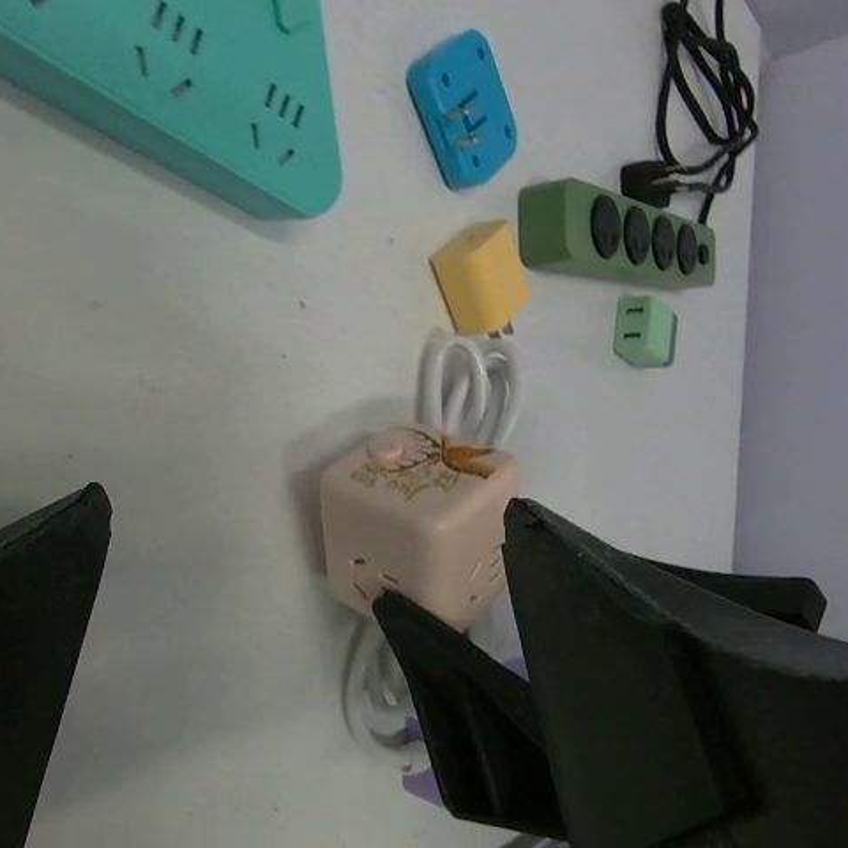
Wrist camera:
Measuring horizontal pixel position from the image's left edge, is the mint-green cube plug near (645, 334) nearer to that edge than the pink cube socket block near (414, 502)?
No
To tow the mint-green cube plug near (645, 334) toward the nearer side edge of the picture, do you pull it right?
Yes
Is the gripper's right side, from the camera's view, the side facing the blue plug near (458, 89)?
Yes
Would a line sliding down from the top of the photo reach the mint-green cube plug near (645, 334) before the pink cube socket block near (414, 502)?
Yes
